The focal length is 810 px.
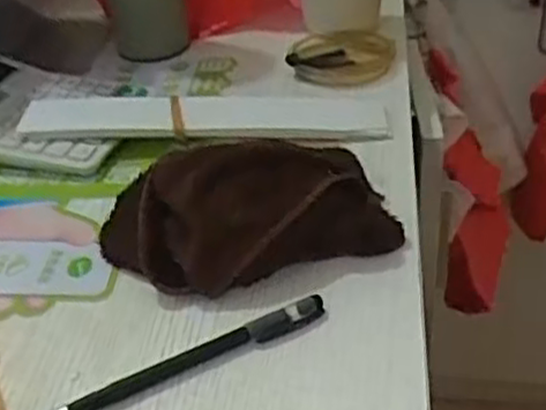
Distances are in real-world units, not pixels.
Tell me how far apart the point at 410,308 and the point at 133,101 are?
272 millimetres

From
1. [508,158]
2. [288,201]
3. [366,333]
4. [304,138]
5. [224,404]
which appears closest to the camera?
[224,404]

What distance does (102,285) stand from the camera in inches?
17.82

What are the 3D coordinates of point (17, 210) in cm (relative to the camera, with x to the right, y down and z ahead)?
(-16.5, 0.4, 52.0)

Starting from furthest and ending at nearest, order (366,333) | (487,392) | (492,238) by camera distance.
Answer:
(487,392)
(492,238)
(366,333)

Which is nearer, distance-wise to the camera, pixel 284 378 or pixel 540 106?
pixel 284 378

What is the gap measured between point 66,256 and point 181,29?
11.60 inches

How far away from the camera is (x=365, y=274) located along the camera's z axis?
449mm

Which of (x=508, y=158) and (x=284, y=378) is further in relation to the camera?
(x=508, y=158)

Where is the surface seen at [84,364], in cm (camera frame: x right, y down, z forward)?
(-9.6, 8.1, 40.8)

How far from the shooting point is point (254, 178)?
1.466 feet

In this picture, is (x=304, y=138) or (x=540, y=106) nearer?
(x=304, y=138)

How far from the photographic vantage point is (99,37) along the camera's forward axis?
770 mm

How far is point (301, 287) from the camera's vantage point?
17.35 inches

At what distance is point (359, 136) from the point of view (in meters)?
0.57

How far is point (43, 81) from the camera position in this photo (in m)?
0.63

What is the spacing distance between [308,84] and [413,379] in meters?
0.30

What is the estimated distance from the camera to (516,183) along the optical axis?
105.5 centimetres

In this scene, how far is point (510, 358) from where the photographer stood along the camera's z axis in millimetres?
1306

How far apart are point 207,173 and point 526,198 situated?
0.73m

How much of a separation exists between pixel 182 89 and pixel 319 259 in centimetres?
23.3

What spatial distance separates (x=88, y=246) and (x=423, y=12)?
1.672 feet

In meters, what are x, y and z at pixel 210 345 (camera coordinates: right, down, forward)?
(-0.031, 0.070, 0.401)
